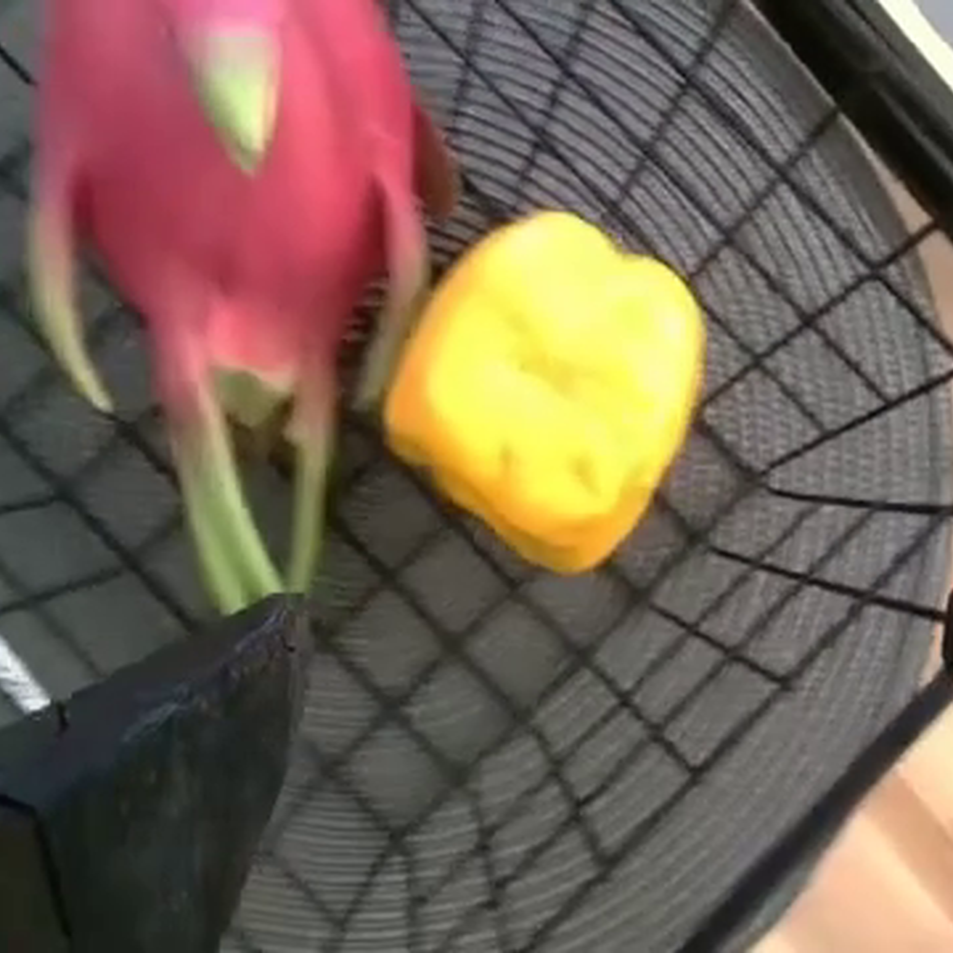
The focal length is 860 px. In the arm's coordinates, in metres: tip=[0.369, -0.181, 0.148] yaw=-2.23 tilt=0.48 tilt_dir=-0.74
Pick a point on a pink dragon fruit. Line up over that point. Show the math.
Pink dragon fruit: at (247, 168)
Where the gripper would land: (568, 601)
Offset right in the picture ≈ -0.074 m
Offset up in the picture ≈ 0.093 m
Picture right, in the arm's axes = (cos(yaw), sin(yaw)) = (cos(-2.23), sin(-2.23)) = (-0.612, -0.790)
Picture up, in the arm's axes = (-sin(yaw), cos(yaw)) = (0.790, -0.612)
Move = offset right · picture right + offset up · picture up = -0.074 · (-0.612, -0.790) + 0.093 · (0.790, -0.612) = (0.119, 0.002) m
Goal = tip + move = (0.369, -0.181) + (0.119, 0.002) = (0.488, -0.179) m
Length of the move = √(0.119² + 0.002²) = 0.119 m
Already lined up (within 0.02 m)? 0.119 ≥ 0.02, so no
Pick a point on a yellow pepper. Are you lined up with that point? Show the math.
Yellow pepper: at (541, 406)
Where the gripper would land: (568, 601)
Offset right in the picture ≈ -0.011 m
Offset up in the picture ≈ 0.046 m
Picture right, in the arm's axes = (cos(yaw), sin(yaw)) = (cos(-2.23), sin(-2.23)) = (-0.612, -0.790)
Picture up, in the arm's axes = (-sin(yaw), cos(yaw)) = (0.790, -0.612)
Move = offset right · picture right + offset up · picture up = -0.011 · (-0.612, -0.790) + 0.046 · (0.790, -0.612) = (0.043, -0.019) m
Goal = tip + move = (0.369, -0.181) + (0.043, -0.019) = (0.412, -0.200) m
Length of the move = √(0.043² + (-0.019)²) = 0.047 m
Lined up (within 0.02 m)? 0.047 ≥ 0.02, so no
